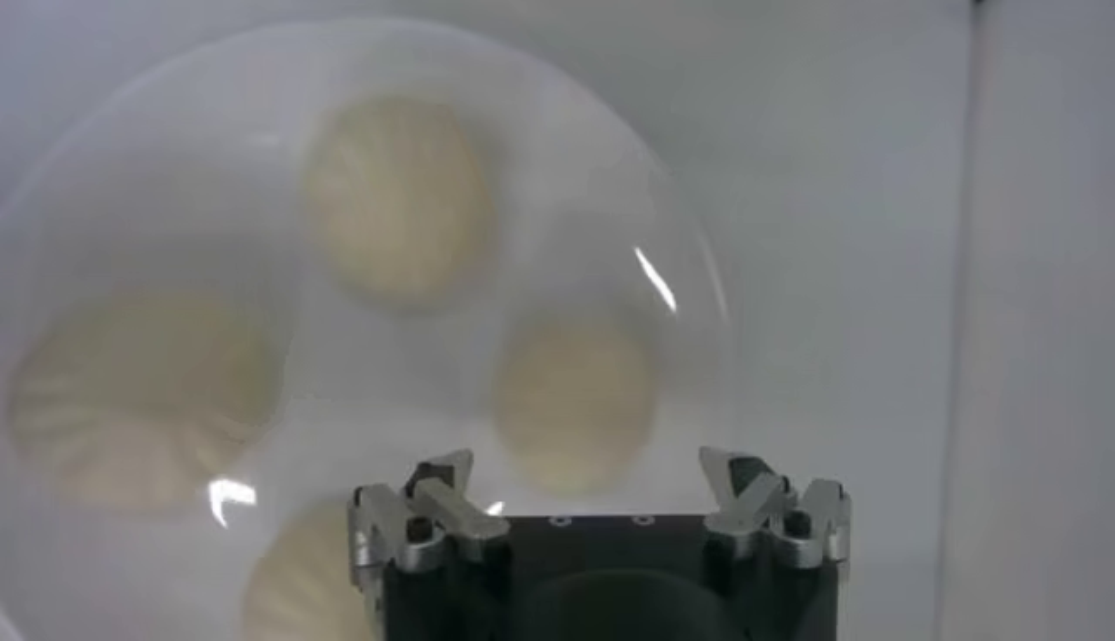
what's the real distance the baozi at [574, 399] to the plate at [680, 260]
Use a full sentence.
The distance of the baozi from the plate is about 8.4 centimeters.
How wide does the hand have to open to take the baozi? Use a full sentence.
Width-wise, the baozi comes in at 7.9 centimeters.
